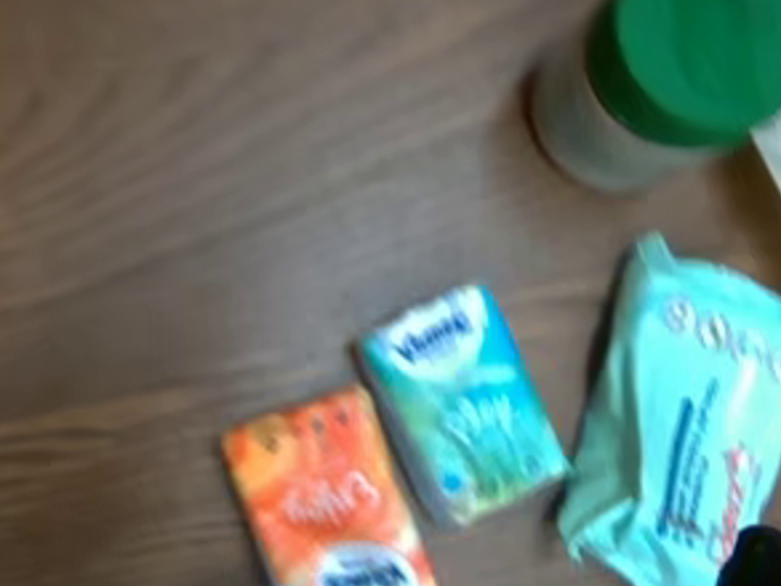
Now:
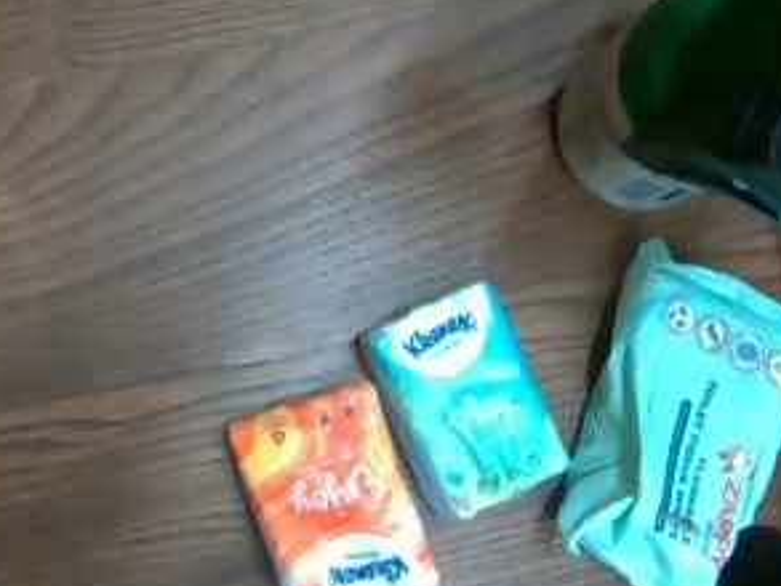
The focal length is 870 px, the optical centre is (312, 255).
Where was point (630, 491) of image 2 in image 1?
[631, 494]
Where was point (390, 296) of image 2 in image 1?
[384, 300]
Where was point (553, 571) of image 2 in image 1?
[553, 577]
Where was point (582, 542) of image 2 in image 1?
[584, 546]
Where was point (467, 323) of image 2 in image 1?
[462, 325]
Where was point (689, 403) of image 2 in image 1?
[690, 402]
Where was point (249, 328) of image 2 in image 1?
[242, 335]
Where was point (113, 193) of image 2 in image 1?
[103, 200]
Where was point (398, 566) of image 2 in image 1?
[394, 574]
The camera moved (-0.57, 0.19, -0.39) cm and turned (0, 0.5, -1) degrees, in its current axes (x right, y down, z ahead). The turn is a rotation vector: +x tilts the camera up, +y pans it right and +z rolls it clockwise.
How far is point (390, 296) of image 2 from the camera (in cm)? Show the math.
Same point in image 1: (384, 300)
Lens distortion: small
Corrected for the turn = (384, 300) rotated by (0, -0.5, 1) degrees = (376, 301)
Shift in x = 376 - 390 = -14 px
Pixels from centre = 376 - 312 = 64 px
Depth = (focal length × move right - pixels from centre × move ahead) / shift = (870 × (-0.57) - 64 × (-0.39)) / (-14) = (-495.9 - (-24.96)) / (-14) = -470.94 / (-14) = 33.6 cm
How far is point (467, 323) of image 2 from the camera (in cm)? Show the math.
Same point in image 1: (462, 325)
Lens distortion: small
Corrected for the turn = (462, 325) rotated by (0, -0.5, 1) degrees = (453, 327)
Shift in x = 453 - 467 = -14 px
Pixels from centre = 453 - 312 = 141 px
Depth = (focal length × move right - pixels from centre × move ahead) / shift = (870 × (-0.57) - 141 × (-0.39)) / (-14) = (-495.9 - (-54.99)) / (-14) = -440.91 / (-14) = 31.5 cm
